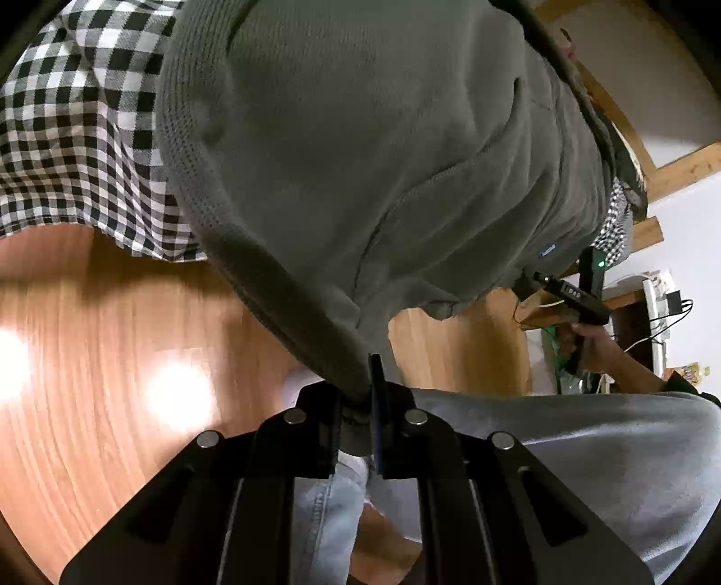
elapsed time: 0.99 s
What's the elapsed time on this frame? 0.99 s
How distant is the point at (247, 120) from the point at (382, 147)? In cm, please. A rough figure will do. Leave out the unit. 6
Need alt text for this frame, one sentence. Wrist-camera view of a black gripper at the edge of a grey-green garment, with black-and-white checked fabric nearby.
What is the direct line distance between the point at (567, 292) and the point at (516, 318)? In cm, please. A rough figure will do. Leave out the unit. 54
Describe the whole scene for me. A black two-jaw gripper is at the hem of a dark grey-green garment, with black-and-white checked fabric to the upper left. Below is a glossy wood-toned floor, and someone's legs in pale blue-grey trousers are in view. On the right, a hand holds a black device near some cables and a white wall.
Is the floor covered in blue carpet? No, the floor is shiny, wood-toned and light brown.
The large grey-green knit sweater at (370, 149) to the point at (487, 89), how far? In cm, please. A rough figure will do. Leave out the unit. 6
